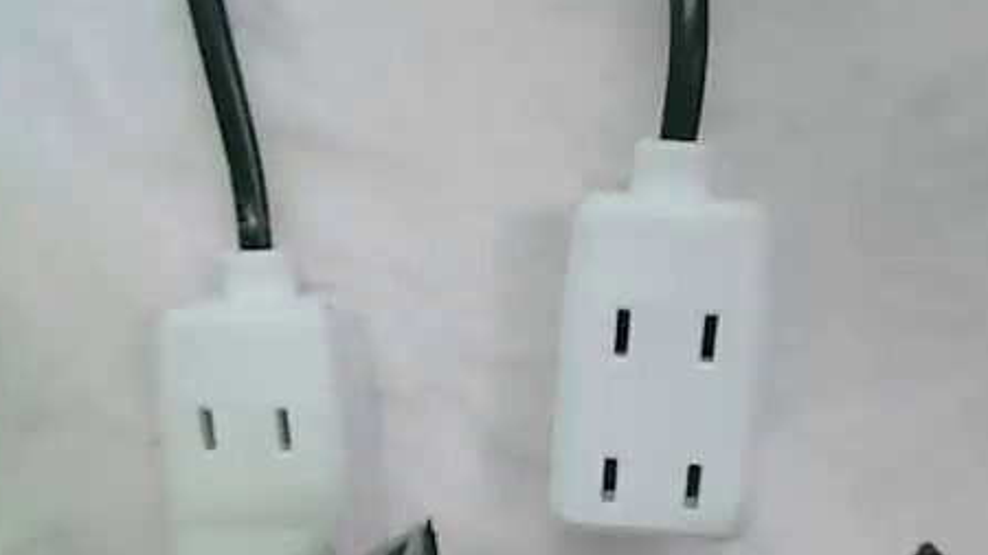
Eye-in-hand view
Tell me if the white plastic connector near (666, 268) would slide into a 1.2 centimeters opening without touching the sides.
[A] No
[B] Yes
A
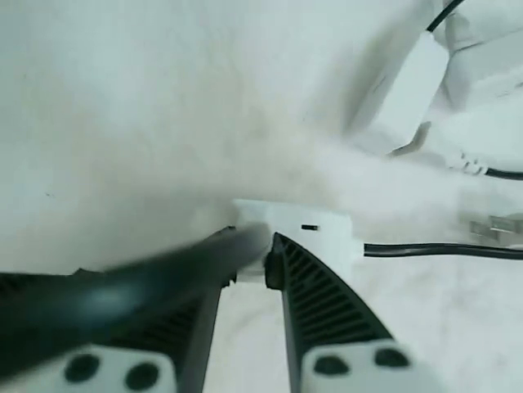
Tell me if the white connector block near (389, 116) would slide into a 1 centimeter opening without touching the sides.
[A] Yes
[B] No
B
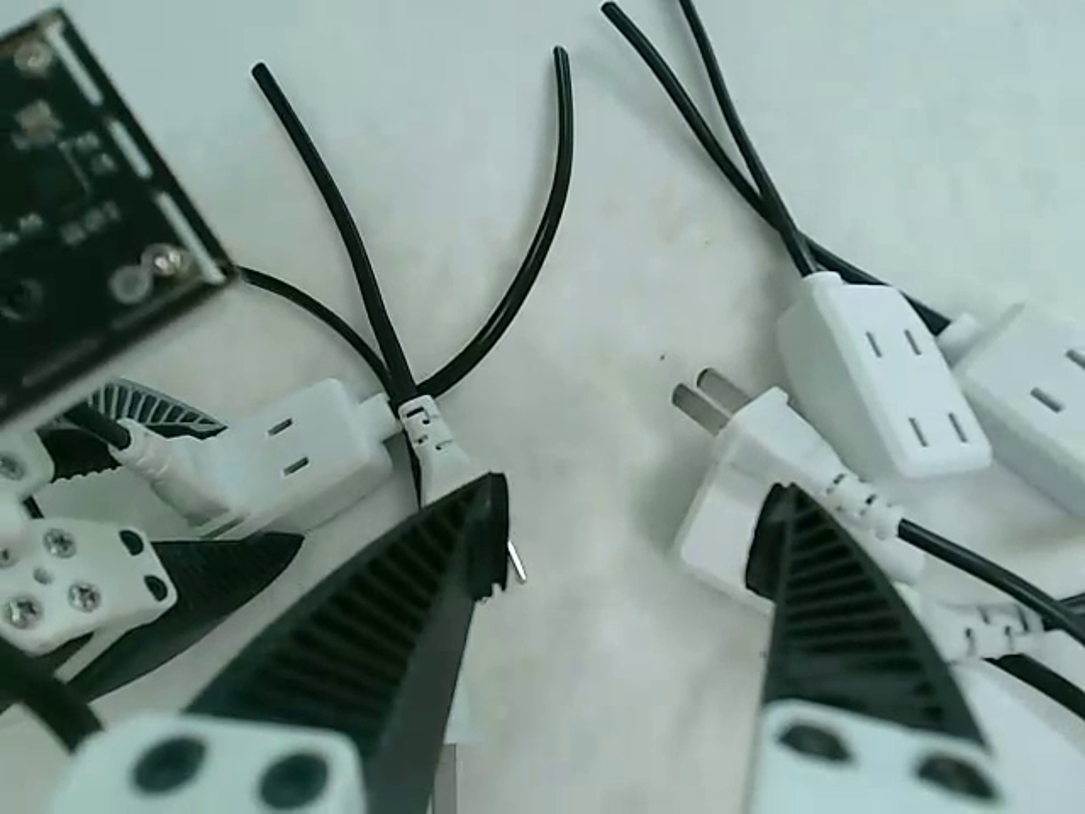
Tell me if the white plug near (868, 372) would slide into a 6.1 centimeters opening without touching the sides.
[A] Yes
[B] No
A
